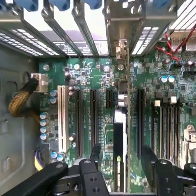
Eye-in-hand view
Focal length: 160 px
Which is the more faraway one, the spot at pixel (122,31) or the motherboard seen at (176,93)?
motherboard seen at (176,93)
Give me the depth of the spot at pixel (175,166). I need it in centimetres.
10.5
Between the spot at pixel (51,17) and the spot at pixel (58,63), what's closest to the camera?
spot at pixel (51,17)
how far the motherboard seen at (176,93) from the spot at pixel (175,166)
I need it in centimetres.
12.4
